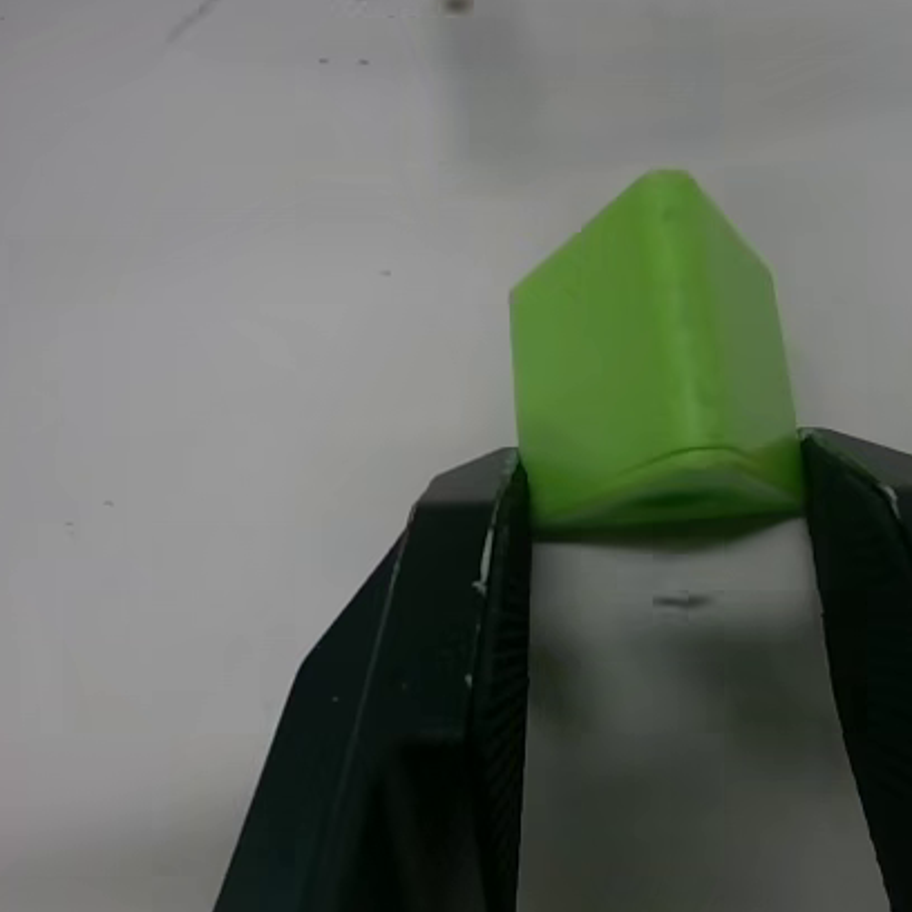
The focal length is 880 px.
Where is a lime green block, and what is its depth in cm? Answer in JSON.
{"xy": [649, 345], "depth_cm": 8.4}
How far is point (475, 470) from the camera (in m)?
0.089
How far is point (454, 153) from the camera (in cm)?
12.0
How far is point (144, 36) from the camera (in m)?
0.131
